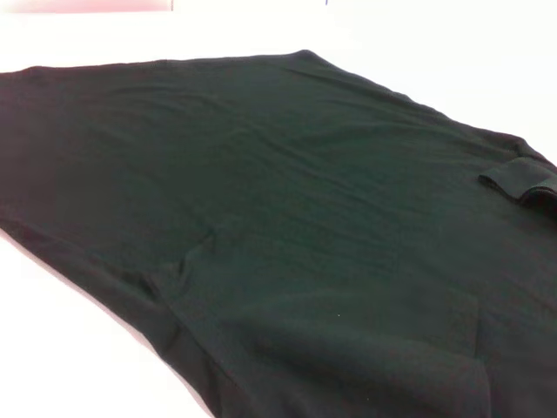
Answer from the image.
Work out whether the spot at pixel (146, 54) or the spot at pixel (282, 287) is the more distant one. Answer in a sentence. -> It would be the spot at pixel (146, 54).
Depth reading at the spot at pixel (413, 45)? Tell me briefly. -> Maybe 98.2 centimeters.
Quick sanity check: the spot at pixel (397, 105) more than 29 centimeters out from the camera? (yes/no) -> Yes.
